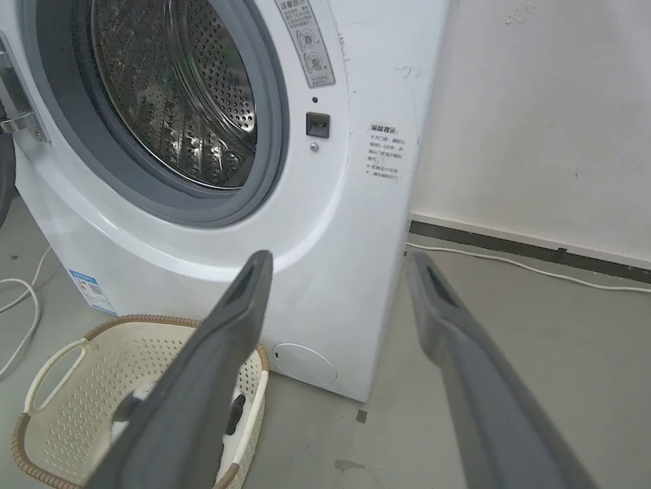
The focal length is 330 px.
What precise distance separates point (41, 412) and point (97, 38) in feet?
1.67

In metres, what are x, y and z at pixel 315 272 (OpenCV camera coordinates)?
(-0.013, 0.032, 0.397)

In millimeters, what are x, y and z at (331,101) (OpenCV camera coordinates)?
(5, -127, 289)

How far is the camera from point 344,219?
1.103ft

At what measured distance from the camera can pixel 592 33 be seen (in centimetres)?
57.1

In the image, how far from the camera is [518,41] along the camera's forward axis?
61.5 cm

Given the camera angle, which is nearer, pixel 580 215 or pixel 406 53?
pixel 406 53

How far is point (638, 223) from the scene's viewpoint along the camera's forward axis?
73.7 cm

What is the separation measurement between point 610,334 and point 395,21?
822 millimetres

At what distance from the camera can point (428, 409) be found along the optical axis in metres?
0.58

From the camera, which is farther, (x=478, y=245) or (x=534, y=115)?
(x=478, y=245)

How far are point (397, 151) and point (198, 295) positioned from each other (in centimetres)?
39.0

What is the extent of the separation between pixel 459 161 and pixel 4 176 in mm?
846

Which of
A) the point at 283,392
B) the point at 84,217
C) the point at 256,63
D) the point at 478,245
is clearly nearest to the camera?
the point at 256,63

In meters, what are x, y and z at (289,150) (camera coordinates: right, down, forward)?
(-0.038, -0.096, 0.335)

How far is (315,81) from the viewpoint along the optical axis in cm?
28.3

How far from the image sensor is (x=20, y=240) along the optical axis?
0.92 m

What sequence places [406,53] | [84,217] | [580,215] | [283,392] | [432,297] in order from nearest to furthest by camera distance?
[432,297] → [406,53] → [84,217] → [283,392] → [580,215]

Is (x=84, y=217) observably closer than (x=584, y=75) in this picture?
Yes

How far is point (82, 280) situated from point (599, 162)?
1.10 m

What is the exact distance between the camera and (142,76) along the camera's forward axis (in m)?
0.47

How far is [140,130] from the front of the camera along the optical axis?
512 millimetres

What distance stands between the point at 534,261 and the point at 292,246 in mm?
745
